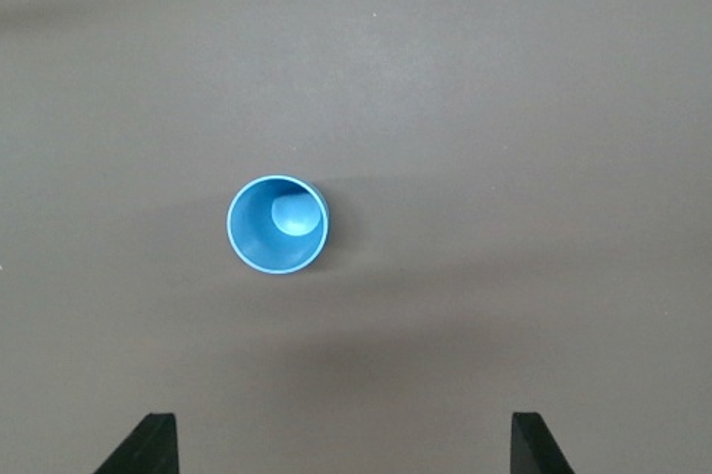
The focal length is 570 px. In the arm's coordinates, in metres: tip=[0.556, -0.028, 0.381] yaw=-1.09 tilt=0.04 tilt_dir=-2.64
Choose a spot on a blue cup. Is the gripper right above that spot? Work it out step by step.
Blue cup: pixel (278, 215)
Where the gripper would land: (371, 223)
Offset right in the image ≈ -0.091 m
Offset up in the image ≈ 0.009 m
Image right, in the arm's axes = (cos(yaw), sin(yaw)) = (cos(-1.09), sin(-1.09)) = (0.462, -0.887)
Image up, in the arm's axes = (-sin(yaw), cos(yaw)) = (0.887, 0.462)
Move = offset right * image right + offset up * image up = -0.091 * (0.462, -0.887) + 0.009 * (0.887, 0.462) = (-0.034, 0.085) m
New position = tip + move = (0.556, -0.028) + (-0.034, 0.085) = (0.522, 0.057) m
Length of the move = sqrt((-0.034)^2 + 0.085^2) = 0.092 m
Lined up (within 0.02 m)? 0.092 >= 0.02, so no
